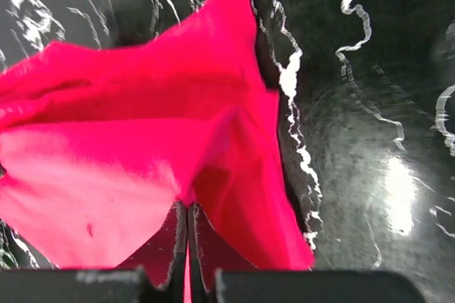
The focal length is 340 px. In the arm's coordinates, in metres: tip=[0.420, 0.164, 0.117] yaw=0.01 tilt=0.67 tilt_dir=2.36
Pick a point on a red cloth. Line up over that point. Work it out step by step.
Red cloth: at (103, 136)
Going straight down, the gripper lands at: (253, 150)
Offset right in the picture ~ -0.076 m
Offset up in the picture ~ 0.013 m
Picture right, in the arm's axes = (cos(yaw), sin(yaw)) = (cos(0.01), sin(0.01)) = (1.000, 0.010)
Picture up, in the arm's axes = (-sin(yaw), cos(yaw)) = (-0.010, 1.000)
Move = offset right * picture right + offset up * picture up = -0.076 * (1.000, 0.010) + 0.013 * (-0.010, 1.000) = (-0.076, 0.012) m
Goal = tip + move = (0.420, 0.164) + (-0.076, 0.012) = (0.344, 0.176) m
Distance to move = sqrt((-0.076)**2 + 0.012**2) = 0.077 m
Lined up before the move (within 0.02 m)? 0.077 >= 0.02, so no
